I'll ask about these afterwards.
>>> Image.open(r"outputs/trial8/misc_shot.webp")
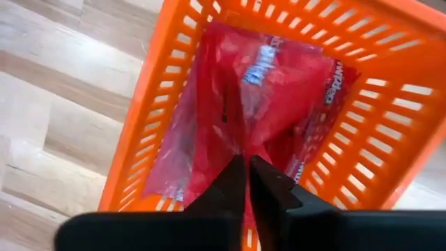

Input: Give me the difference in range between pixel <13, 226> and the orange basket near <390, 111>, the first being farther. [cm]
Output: about 7.2 centimetres
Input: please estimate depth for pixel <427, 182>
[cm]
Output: about 15.0 centimetres
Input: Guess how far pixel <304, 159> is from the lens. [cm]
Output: about 13.6 centimetres
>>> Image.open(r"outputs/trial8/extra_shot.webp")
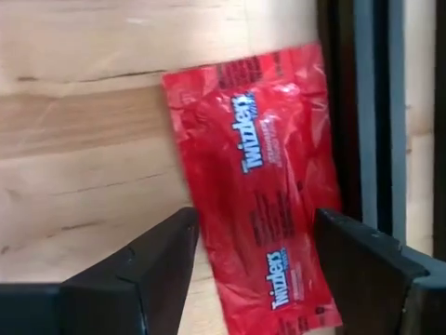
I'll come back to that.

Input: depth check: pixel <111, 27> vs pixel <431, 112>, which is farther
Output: pixel <431, 112>
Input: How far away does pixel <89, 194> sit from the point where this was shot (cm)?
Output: about 9.1 centimetres
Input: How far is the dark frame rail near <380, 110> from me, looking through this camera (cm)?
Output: about 9.7 centimetres
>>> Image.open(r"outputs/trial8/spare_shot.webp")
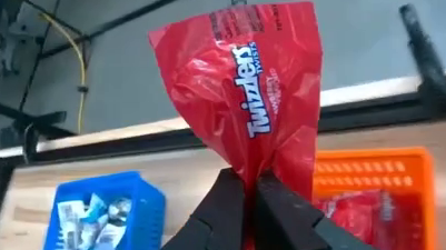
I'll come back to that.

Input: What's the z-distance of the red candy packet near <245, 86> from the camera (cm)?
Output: about 10.3 centimetres
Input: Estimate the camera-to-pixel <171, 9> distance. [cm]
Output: about 212.9 centimetres
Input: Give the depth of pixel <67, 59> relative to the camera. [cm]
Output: about 273.6 centimetres
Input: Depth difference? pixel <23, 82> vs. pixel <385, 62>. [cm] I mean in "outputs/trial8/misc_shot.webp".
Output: about 3.9 centimetres
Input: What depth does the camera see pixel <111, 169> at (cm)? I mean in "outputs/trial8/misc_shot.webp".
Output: about 10.5 centimetres
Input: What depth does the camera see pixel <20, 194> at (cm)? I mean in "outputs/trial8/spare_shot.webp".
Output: about 62.5 centimetres
